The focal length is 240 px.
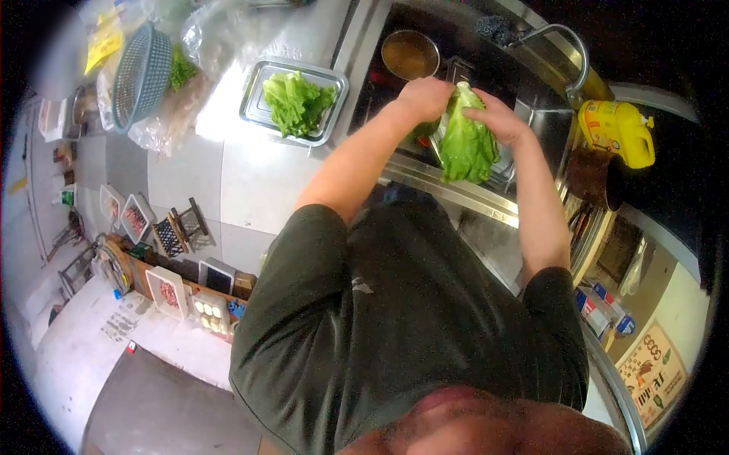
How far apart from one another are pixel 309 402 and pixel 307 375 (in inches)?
0.91

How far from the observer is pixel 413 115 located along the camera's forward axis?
1.076 feet

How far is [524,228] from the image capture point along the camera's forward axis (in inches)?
12.02

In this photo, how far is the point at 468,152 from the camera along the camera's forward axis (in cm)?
36.0

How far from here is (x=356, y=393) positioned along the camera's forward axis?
15.2cm

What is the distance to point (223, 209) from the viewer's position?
1393mm

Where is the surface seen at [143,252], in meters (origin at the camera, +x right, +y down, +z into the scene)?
(-1.702, 0.128, 1.280)

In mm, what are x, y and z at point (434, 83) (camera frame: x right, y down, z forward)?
(139, -271, 334)

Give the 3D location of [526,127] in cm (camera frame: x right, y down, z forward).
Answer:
(26.9, -17.2, 26.9)

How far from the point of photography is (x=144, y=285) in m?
1.311

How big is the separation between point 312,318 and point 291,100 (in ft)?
1.490

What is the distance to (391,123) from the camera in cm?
31.4

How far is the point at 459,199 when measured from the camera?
21.83 inches

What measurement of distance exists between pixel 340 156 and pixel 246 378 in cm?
28.5

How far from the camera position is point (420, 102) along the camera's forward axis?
32.7 cm
